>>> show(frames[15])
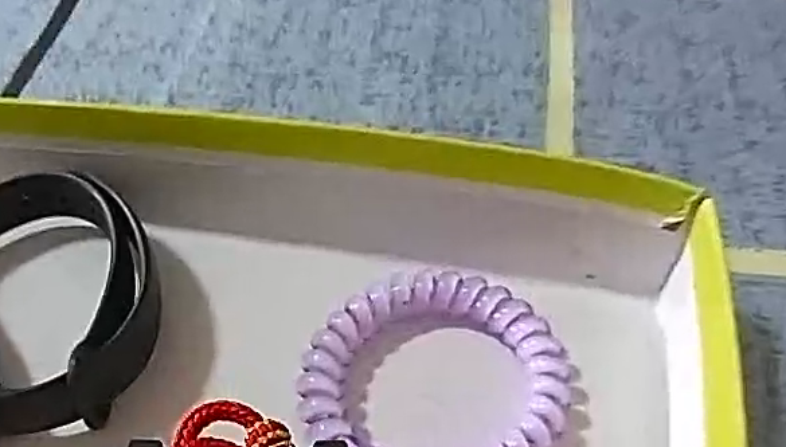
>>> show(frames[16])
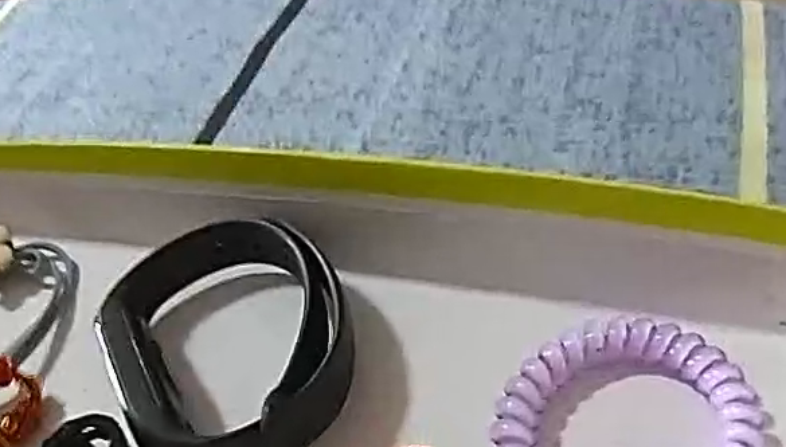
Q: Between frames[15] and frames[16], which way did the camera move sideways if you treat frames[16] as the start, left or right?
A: right
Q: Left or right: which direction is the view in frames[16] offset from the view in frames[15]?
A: left
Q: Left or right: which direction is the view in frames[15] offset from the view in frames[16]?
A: right
